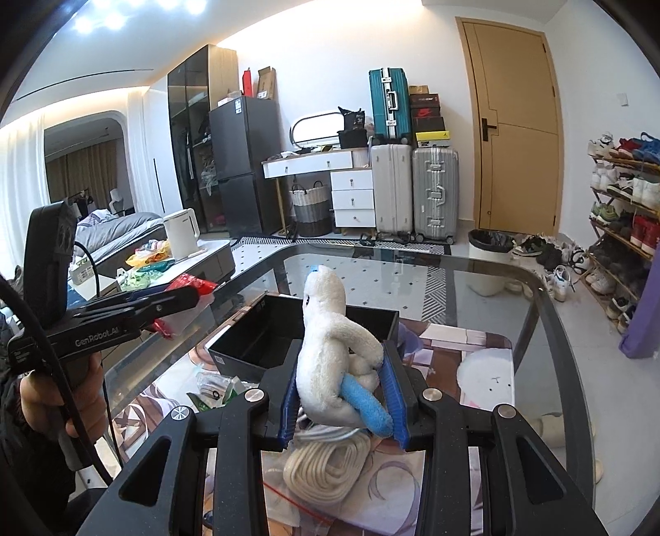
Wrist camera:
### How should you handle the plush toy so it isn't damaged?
Grip it gently around its soft body and avoid squeezing hard or pulling on its blue part.

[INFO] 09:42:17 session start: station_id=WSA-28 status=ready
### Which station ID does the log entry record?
WSA-28

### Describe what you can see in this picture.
A black gripper is at a white and blue plush toy over a cluttered glass table, in a room with suitcases, a fridge, a bed, a door and a shoe rack.

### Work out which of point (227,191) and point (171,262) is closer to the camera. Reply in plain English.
Out of point (227,191) and point (171,262), closest to the camera is point (171,262).

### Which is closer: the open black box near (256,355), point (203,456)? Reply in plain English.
In the depth comparison of the open black box near (256,355) and point (203,456), the closer one is point (203,456).

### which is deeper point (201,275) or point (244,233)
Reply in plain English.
Of point (201,275) and point (244,233), the camera is farther from point (244,233).

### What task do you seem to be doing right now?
Picking up or placing a plush toy

